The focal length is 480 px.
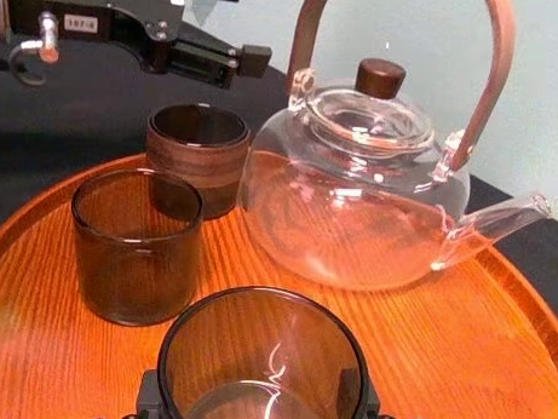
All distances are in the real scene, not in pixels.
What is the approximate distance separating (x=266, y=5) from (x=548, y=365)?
539 mm

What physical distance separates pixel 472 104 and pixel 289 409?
1.227ft

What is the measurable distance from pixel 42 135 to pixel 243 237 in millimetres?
216

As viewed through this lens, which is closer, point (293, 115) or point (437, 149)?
point (437, 149)

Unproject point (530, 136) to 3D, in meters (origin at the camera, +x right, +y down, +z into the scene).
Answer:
(0.218, -0.063, 0.437)

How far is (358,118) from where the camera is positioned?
0.28 metres

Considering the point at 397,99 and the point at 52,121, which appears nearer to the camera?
the point at 397,99

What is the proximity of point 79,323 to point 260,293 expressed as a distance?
0.11 metres

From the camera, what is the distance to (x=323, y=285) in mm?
295

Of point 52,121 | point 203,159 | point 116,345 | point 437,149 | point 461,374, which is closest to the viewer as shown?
point 116,345

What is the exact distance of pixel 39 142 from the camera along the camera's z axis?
1.291 feet

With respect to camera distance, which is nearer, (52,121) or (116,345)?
(116,345)

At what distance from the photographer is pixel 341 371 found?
177 millimetres

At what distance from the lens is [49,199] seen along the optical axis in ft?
1.01

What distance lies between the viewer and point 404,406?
0.760 feet

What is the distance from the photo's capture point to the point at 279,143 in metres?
0.29

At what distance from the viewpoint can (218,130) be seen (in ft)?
1.16

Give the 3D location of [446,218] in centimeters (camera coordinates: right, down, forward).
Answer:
(9.3, 0.6, 27.5)

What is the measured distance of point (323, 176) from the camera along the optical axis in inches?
10.55

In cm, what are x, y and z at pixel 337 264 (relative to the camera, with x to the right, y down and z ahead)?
(3.3, 3.2, 27.6)

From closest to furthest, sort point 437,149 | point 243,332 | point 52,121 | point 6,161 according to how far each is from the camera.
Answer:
point 243,332, point 437,149, point 6,161, point 52,121

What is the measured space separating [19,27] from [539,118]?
15.84 inches

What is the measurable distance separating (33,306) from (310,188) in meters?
0.16
